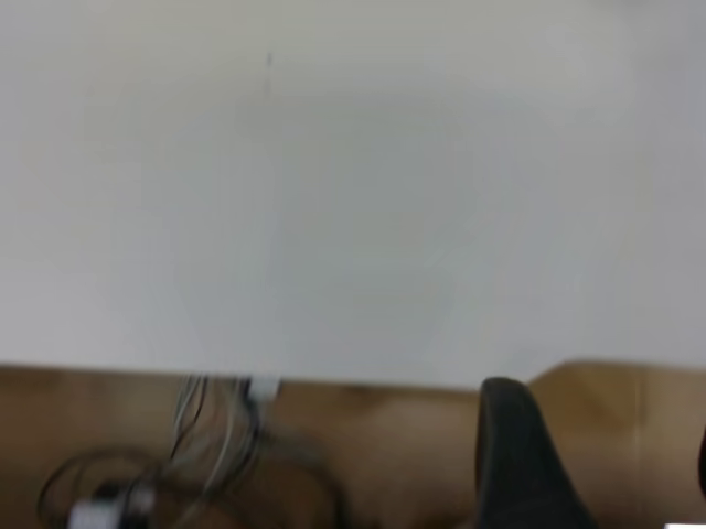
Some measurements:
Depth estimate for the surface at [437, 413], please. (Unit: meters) 1.492 meters
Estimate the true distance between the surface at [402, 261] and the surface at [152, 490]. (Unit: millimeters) 1190 millimeters
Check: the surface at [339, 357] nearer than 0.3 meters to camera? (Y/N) N
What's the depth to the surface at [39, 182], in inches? 20.1 inches
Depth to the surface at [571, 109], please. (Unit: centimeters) 51.4 centimeters
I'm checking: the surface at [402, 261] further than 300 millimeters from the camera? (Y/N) Y
